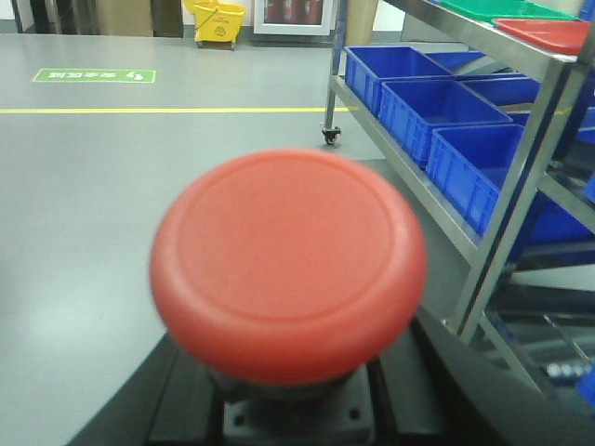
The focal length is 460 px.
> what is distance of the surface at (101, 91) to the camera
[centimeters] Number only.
298.3
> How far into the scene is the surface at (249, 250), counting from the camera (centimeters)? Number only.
7.6
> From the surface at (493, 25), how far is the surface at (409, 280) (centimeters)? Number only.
125.2
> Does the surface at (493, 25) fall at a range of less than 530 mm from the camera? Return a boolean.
False
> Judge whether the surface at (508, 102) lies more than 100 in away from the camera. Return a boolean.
False
